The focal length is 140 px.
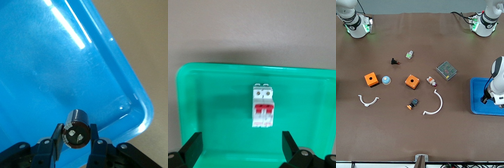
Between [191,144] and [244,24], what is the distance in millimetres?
222

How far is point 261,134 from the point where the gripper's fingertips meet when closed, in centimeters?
17.1

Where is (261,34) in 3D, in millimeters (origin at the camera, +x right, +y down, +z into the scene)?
(19, -96, 264)

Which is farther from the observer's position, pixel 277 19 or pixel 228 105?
pixel 228 105

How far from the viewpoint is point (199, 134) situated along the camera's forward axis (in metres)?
0.144

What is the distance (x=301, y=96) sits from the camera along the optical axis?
296 millimetres

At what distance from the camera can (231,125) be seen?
31.2 centimetres

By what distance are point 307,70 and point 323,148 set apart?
7.56 inches

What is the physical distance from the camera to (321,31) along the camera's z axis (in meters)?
0.264

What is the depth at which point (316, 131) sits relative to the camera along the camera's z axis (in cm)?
31.6

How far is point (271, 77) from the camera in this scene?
0.933ft

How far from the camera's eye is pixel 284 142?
0.137 metres

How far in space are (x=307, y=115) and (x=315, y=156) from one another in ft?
0.714

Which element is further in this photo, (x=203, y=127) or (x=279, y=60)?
(x=203, y=127)

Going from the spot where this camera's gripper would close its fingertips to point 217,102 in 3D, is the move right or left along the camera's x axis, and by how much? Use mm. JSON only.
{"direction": "left", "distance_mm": 63}

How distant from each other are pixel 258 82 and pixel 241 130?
12.2 cm

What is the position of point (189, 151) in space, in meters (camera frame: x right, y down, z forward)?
(-0.055, 0.060, 0.118)

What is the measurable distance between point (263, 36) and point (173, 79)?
207 mm

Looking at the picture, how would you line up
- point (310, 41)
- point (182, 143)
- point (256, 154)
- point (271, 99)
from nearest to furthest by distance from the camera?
point (271, 99)
point (310, 41)
point (182, 143)
point (256, 154)

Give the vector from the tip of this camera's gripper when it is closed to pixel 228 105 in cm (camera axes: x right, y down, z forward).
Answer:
(-4.0, -1.2, 13.7)

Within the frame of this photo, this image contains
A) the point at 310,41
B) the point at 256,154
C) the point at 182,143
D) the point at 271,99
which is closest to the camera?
the point at 271,99

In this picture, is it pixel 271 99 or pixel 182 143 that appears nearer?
pixel 271 99

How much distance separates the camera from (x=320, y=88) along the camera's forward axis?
0.955 ft

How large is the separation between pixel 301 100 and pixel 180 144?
309 millimetres

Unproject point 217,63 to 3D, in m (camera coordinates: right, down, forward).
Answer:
(-0.070, -0.043, 0.277)

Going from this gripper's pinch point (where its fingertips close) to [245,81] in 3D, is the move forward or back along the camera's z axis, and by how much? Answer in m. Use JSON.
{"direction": "forward", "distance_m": 0.123}

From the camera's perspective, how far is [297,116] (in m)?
0.308
